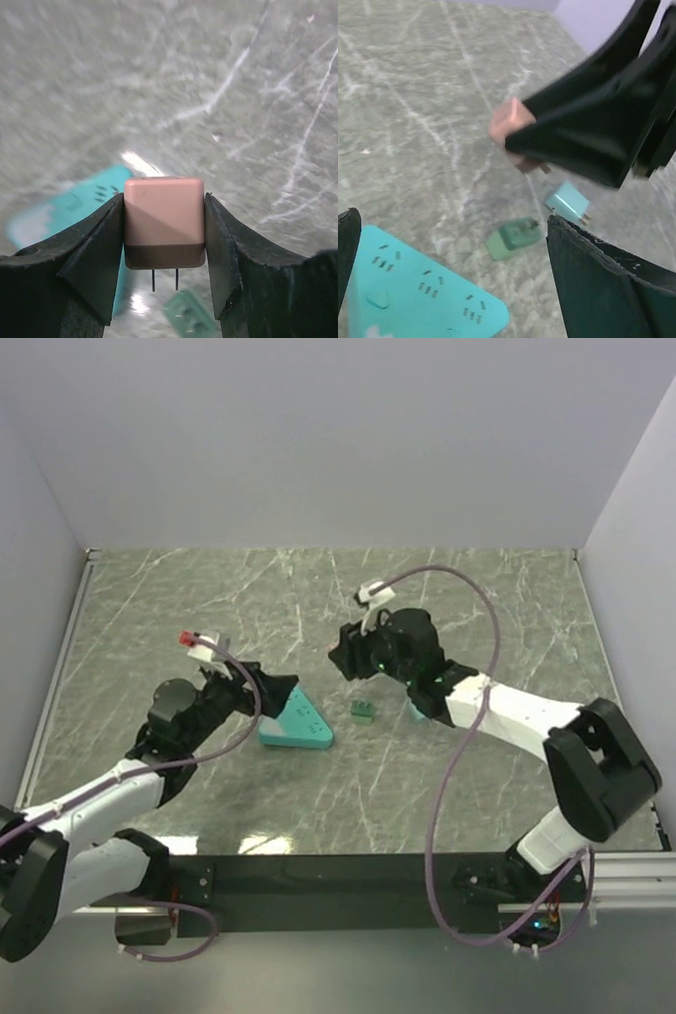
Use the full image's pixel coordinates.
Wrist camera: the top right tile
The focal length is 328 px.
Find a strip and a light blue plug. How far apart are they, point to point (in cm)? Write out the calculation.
Strip: at (512, 237), depth ≈ 31.5 cm
Light blue plug: at (568, 203), depth ≈ 40.2 cm
Gap across the image ≈ 8.6 cm
Depth gap = 40.2 - 31.5 = 8.7 cm
Total distance = √(gap across the image² + depth gap²) = √(8.6² + 8.7²) = 12.2 cm
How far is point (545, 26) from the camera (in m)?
0.739
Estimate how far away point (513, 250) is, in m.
0.323
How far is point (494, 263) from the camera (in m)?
0.343
